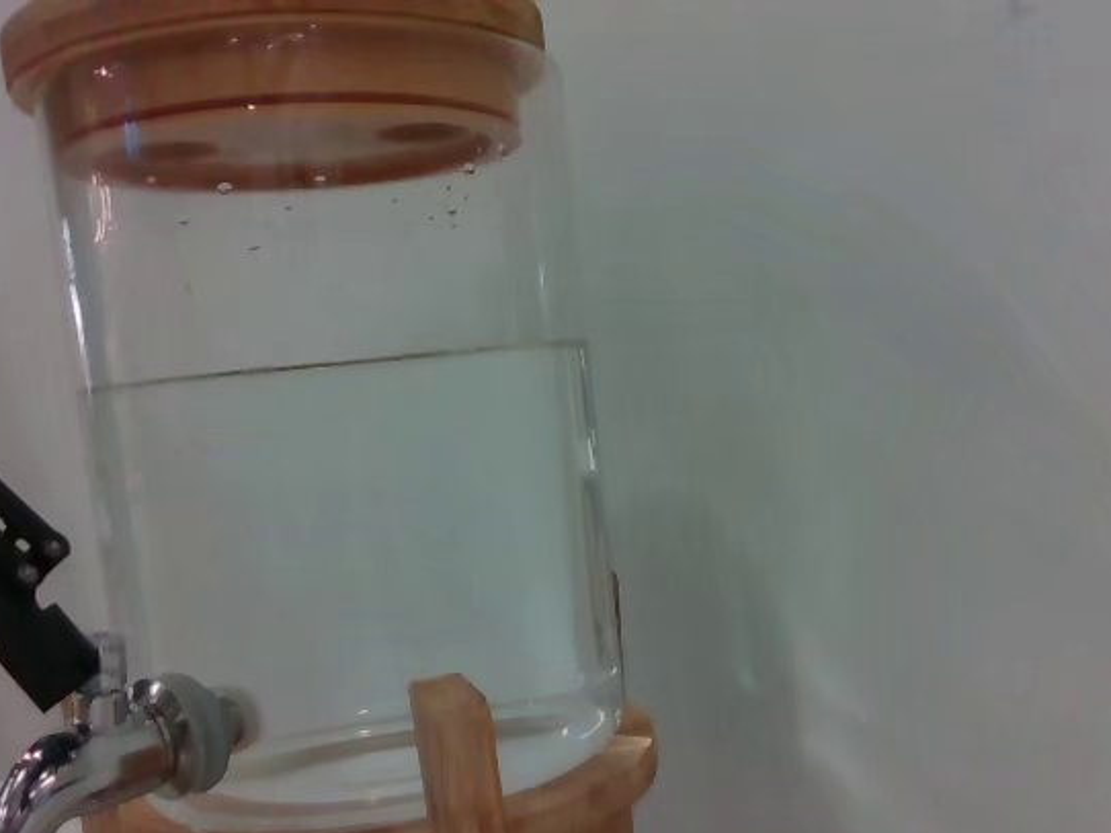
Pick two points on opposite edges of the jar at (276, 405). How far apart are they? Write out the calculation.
True size ≈ 13.9 cm
Endpoints: (90, 426), (587, 371)
Size in the image = √((587 - 90)² + (426 - 371)²) = 500 px
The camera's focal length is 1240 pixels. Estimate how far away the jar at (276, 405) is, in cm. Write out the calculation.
Depth = focal length × true size / size in the image = 1240 × 13.9 / 500 = 34.5 cm
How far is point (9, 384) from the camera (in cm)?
86.0
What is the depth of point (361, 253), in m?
0.325
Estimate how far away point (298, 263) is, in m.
0.321
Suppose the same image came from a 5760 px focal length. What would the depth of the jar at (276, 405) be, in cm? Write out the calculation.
Depth = focal length × true size / size in the image = 5760 × 13.9 / 500 = 160.1 cm
